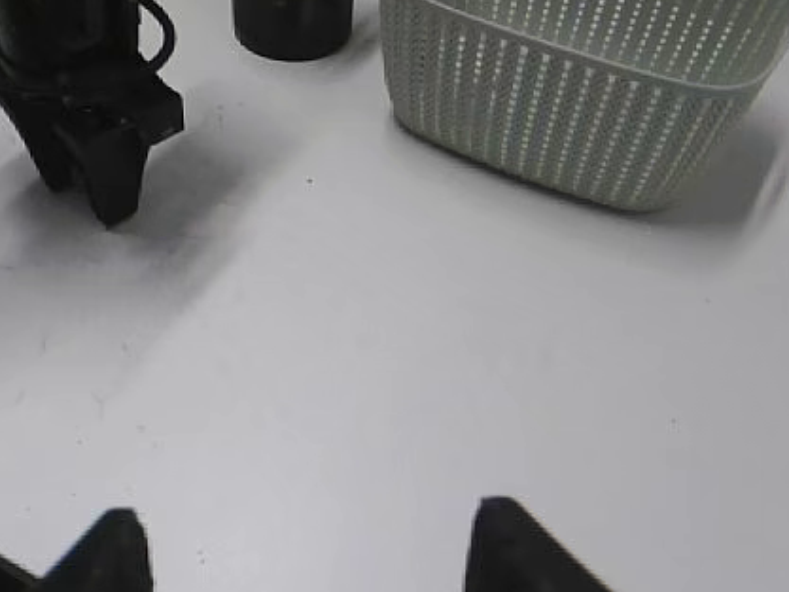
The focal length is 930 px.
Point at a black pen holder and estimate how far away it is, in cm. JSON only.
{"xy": [290, 10], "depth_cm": 56.2}
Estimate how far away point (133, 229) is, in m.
0.482
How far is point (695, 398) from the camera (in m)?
0.420
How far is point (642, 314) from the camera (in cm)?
45.1
